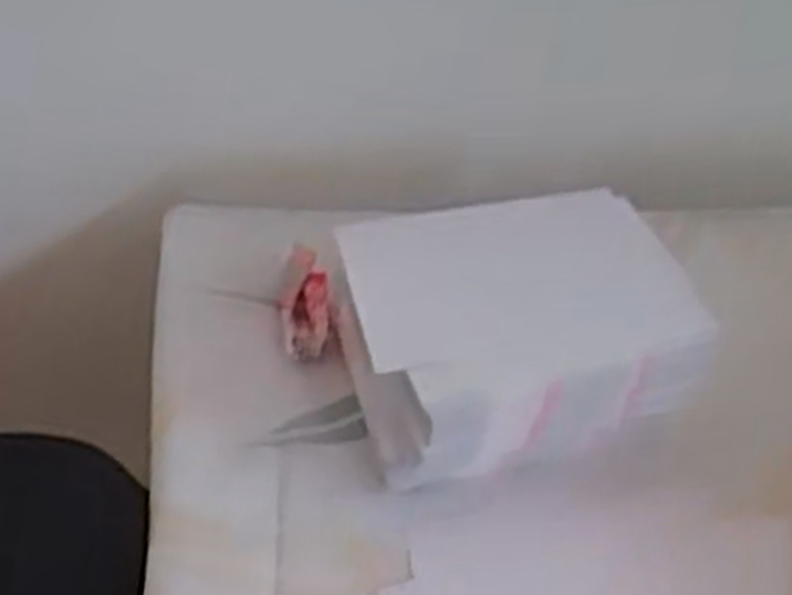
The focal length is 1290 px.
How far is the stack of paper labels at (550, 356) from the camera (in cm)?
47.5
